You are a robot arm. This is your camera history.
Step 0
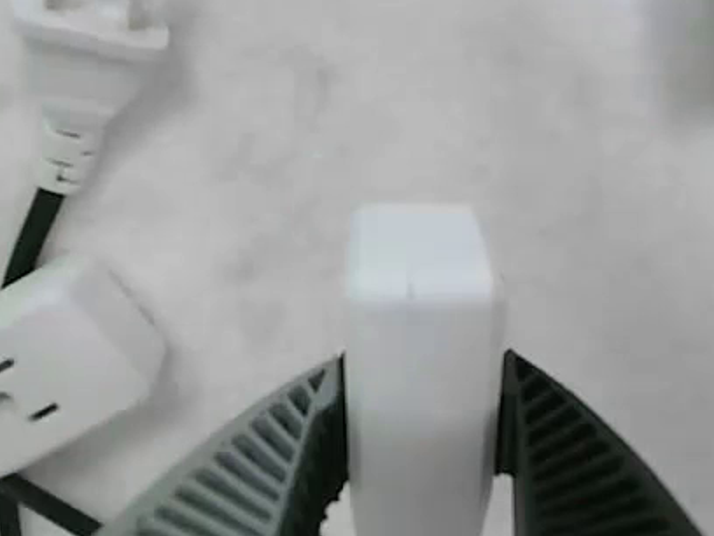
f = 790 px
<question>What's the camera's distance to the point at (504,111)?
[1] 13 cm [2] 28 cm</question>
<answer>[1]</answer>
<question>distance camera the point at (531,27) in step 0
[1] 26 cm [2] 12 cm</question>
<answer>[2]</answer>
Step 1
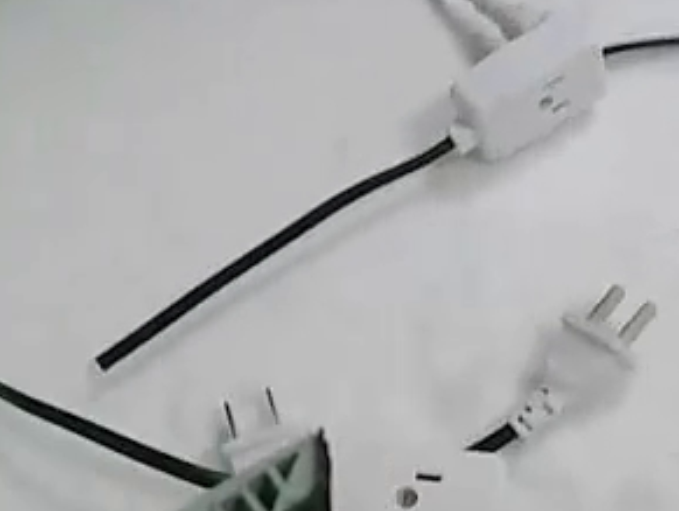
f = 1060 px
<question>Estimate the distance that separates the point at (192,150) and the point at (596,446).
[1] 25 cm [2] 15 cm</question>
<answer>[2]</answer>
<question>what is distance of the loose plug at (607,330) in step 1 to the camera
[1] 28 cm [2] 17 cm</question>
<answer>[1]</answer>
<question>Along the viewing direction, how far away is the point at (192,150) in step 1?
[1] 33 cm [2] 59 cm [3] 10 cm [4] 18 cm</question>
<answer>[1]</answer>
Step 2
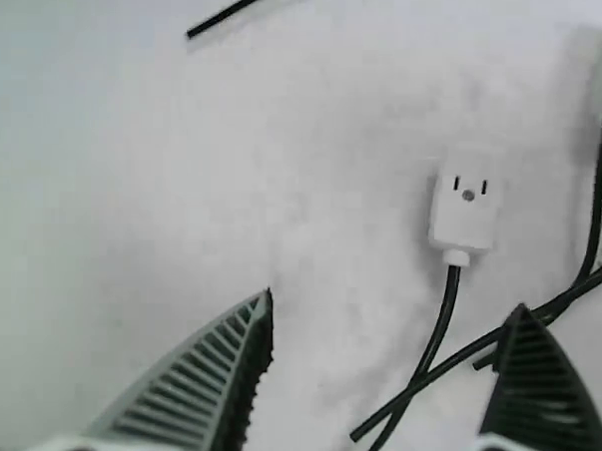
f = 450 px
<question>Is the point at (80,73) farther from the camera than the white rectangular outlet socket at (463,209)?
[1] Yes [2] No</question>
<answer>[1]</answer>
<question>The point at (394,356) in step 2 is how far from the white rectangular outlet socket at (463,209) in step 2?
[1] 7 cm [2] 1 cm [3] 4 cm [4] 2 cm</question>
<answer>[1]</answer>
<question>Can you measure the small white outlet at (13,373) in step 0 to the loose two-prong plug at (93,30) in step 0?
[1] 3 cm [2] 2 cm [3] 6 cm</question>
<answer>[3]</answer>
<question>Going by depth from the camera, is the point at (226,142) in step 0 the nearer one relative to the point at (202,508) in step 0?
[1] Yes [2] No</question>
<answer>[2]</answer>
